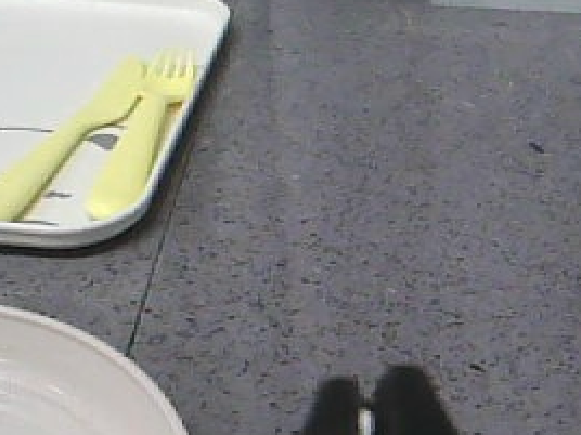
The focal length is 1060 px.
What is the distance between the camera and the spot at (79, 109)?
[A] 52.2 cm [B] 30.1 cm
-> A
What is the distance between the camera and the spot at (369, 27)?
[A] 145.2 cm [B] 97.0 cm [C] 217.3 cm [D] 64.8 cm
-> D
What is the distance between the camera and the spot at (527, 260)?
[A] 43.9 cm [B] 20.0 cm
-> A
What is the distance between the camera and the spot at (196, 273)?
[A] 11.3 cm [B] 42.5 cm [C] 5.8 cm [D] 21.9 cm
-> B
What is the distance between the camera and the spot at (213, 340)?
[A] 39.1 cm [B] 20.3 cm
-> A
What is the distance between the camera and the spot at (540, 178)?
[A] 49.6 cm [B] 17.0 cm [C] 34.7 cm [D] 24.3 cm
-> A
